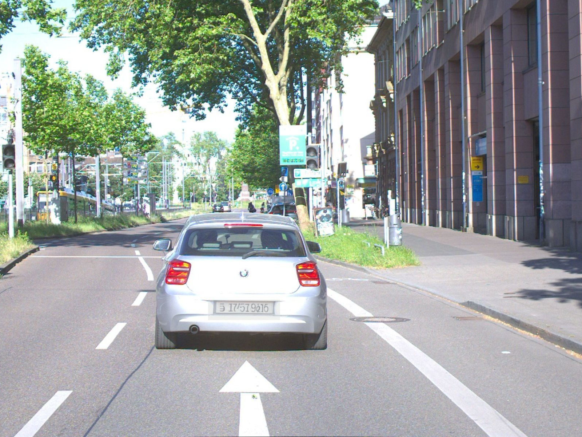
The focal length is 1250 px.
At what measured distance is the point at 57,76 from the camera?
189 ft

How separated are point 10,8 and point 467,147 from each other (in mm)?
27809

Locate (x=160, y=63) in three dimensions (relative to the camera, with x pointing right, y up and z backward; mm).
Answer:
(-6142, 7282, -58795)

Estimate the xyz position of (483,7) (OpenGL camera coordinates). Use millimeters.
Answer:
(7256, 7877, -46881)

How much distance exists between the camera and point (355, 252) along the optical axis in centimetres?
3122

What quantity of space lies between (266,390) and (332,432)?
182 cm

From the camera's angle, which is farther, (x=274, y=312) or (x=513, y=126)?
(x=513, y=126)

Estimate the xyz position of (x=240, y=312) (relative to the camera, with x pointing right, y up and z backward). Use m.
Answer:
(-0.48, -0.89, -11.88)

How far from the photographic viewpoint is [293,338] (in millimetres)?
11912

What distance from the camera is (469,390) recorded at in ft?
34.2

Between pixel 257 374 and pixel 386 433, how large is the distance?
9.39 feet

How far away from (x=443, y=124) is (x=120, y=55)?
2134 centimetres

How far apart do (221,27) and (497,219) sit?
1372 cm

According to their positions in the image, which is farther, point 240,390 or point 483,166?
point 483,166

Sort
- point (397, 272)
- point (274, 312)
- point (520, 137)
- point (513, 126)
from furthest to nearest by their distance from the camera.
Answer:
1. point (513, 126)
2. point (520, 137)
3. point (397, 272)
4. point (274, 312)

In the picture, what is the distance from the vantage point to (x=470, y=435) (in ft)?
27.4

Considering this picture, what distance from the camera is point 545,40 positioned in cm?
3940

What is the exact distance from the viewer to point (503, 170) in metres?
43.2

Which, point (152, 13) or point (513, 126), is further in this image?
point (152, 13)

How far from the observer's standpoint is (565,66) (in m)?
33.8

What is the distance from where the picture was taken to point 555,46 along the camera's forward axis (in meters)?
34.1

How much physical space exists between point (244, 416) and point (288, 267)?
9.99 feet

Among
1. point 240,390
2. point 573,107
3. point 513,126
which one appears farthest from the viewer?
point 513,126
